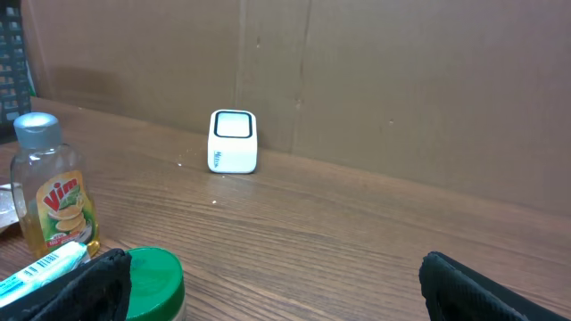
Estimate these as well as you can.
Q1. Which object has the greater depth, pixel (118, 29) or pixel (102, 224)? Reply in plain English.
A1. My answer is pixel (118, 29).

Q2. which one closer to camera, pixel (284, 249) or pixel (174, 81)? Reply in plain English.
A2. Looks like pixel (284, 249).

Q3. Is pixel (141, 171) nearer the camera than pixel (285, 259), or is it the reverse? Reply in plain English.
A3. Closer: pixel (285, 259)

